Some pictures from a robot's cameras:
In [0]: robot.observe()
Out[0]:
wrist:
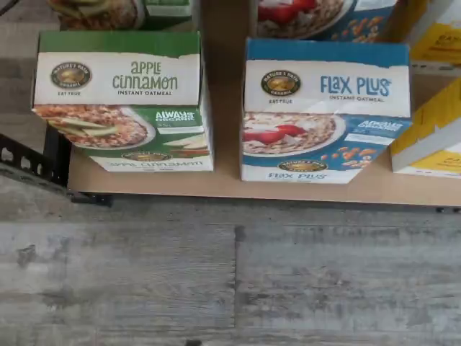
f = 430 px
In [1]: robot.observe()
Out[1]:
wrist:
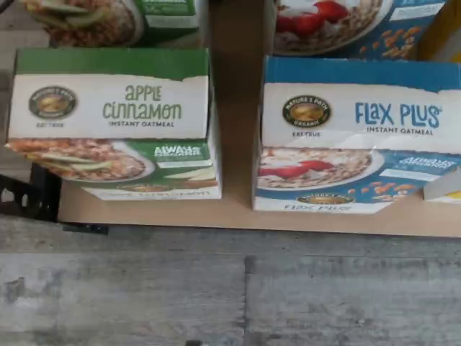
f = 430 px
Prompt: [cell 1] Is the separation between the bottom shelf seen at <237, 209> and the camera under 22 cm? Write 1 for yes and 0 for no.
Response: 0

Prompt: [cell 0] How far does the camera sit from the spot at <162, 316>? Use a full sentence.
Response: The distance from the camera to the spot at <162, 316> comes out to 56.9 cm.

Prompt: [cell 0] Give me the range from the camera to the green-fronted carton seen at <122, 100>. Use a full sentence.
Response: From where the picture was taken, the green-fronted carton seen at <122, 100> is about 32.2 cm away.

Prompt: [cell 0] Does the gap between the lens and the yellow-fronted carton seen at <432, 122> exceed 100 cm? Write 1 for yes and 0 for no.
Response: 0

